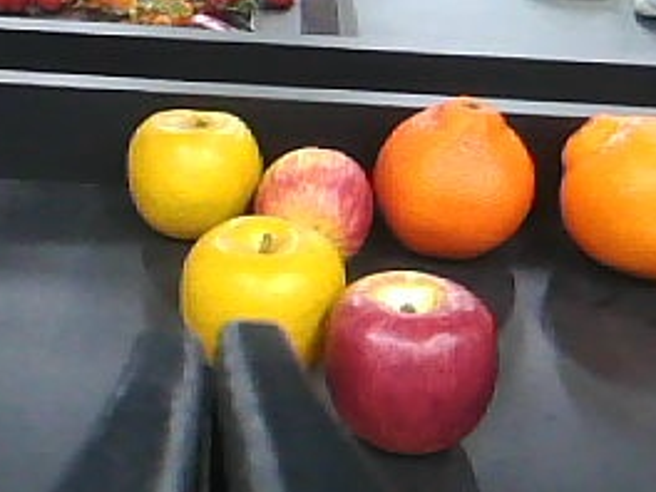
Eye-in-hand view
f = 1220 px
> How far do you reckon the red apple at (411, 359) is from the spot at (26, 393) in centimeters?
19 cm
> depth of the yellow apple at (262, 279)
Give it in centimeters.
59 cm
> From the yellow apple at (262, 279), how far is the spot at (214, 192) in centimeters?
14 cm
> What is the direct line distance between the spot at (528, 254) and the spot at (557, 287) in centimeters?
4 cm
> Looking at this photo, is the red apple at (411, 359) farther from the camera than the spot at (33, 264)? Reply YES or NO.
NO
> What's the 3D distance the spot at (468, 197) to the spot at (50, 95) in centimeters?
28 cm
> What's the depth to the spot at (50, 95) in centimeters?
78 cm
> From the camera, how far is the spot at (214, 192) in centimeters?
72 cm
